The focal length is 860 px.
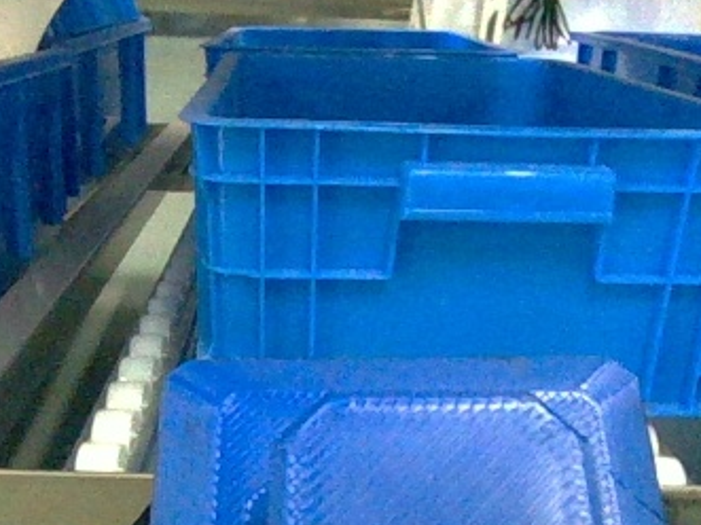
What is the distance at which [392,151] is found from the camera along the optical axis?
1.374 feet

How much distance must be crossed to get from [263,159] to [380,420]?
14.06 inches

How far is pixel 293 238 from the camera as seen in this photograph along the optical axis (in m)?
0.433

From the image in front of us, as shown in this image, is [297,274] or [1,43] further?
[1,43]

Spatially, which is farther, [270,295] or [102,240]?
[102,240]

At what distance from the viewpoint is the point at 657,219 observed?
0.446m

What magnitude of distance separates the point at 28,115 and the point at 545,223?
447 millimetres

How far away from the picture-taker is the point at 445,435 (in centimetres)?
6.6

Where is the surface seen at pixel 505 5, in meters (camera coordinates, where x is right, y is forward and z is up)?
(0.257, 1.481, 0.429)

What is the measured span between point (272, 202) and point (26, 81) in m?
0.346

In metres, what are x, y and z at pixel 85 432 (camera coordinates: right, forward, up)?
(-0.151, 0.477, -0.097)

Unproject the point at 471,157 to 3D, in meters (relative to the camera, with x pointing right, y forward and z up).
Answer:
(0.058, 0.424, 0.050)

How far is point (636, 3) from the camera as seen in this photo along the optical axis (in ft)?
4.902

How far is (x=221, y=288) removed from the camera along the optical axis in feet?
1.459

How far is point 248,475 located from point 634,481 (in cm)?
3.0

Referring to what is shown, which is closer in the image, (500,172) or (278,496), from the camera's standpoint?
(278,496)

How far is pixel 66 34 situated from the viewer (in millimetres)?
861

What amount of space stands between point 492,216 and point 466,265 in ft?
0.119

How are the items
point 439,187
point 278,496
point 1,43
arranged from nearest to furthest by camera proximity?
point 278,496
point 439,187
point 1,43

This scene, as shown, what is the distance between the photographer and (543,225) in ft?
1.441

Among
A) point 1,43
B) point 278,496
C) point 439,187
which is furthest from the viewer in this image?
point 1,43

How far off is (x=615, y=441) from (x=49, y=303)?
1.860 feet

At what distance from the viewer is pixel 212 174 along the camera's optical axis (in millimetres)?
421
